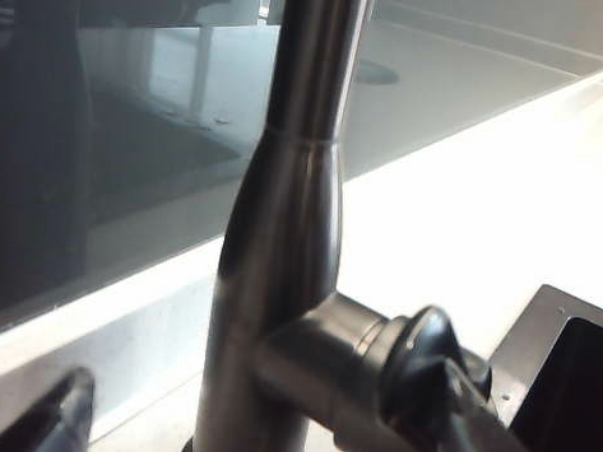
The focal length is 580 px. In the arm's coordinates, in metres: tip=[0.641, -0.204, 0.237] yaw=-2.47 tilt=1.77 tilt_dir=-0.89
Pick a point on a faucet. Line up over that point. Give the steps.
Faucet: pixel (297, 353)
Spot straight below the gripper: below the picture
Gap right in the picture ~ 0.007 m
Gap up in the picture ~ 0.071 m
Picture right, in the arm's axes = (cos(yaw), sin(yaw)) = (cos(-2.47), sin(-2.47)) = (-0.783, -0.622)
Picture up, in the arm's axes = (-sin(yaw), cos(yaw)) = (0.622, -0.783)
Move = gap right * picture right + gap up * picture up = 0.007 * (-0.783, -0.622) + 0.071 * (0.622, -0.783) = (0.039, -0.060) m
New position = tip + move = (0.641, -0.204) + (0.039, -0.060) = (0.680, -0.264) m
Length of the move = sqrt(0.039**2 + (-0.060)**2) = 0.072 m
Lined up already (within 0.02 m)? 0.072 >= 0.02, so no
